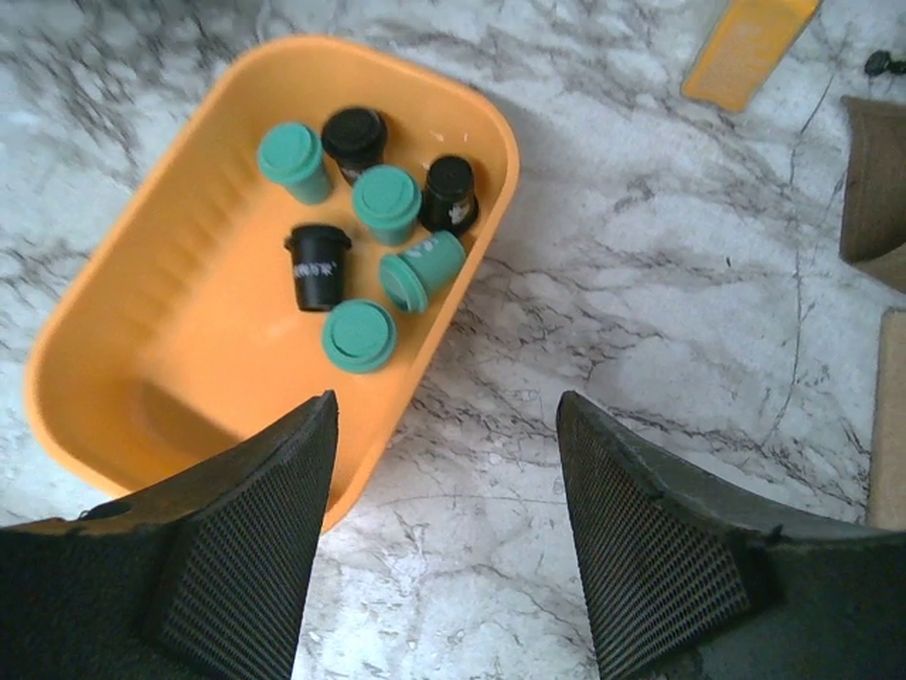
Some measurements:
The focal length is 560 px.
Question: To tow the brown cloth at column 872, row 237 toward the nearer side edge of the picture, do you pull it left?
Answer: No.

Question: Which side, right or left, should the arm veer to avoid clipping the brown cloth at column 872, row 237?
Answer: Left.

